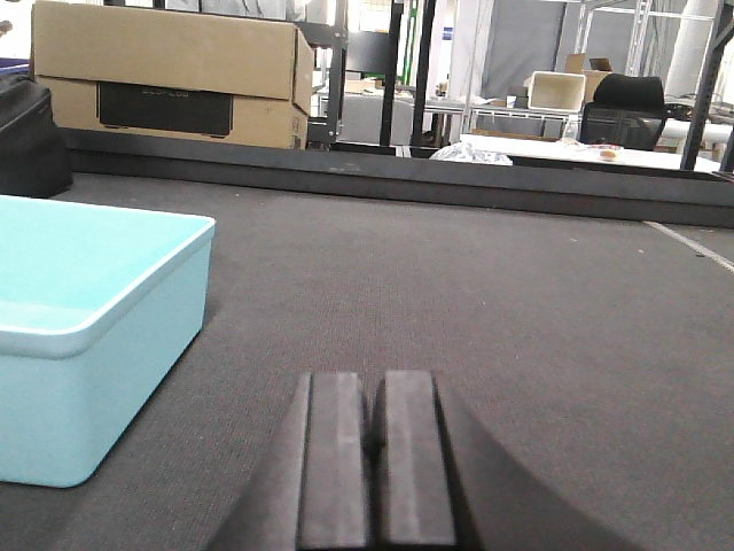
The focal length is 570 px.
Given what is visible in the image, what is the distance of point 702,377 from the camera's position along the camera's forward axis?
522mm

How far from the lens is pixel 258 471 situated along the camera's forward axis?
8.7cm

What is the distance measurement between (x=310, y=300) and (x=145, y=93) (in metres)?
0.745

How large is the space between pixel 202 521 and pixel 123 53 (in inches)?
40.85

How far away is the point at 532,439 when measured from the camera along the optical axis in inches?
16.27

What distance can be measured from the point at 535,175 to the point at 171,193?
658 mm

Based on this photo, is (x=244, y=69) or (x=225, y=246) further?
(x=244, y=69)

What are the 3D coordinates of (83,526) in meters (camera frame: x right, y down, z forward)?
(-0.151, 0.143, 0.306)

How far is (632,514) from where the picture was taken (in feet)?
1.137

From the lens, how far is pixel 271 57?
3.671 feet

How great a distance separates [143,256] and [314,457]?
483 mm

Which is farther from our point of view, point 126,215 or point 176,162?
point 176,162

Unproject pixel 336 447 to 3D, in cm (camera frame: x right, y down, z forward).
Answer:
(-0.5, 3.0, 9.0)

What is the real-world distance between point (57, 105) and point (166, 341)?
3.045ft

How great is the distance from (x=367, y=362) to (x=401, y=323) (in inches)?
3.71

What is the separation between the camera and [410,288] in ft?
2.218

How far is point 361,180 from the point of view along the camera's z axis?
107.5 cm

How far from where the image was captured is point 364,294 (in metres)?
0.652

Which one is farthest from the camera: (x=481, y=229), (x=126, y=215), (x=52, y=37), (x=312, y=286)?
(x=52, y=37)

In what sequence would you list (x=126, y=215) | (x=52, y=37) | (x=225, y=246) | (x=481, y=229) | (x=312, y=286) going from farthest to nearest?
(x=52, y=37) > (x=481, y=229) > (x=225, y=246) > (x=312, y=286) > (x=126, y=215)

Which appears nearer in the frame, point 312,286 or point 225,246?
point 312,286

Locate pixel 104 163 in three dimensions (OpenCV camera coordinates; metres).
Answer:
(-0.516, -0.183, 1.135)

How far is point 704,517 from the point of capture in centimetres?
34.8
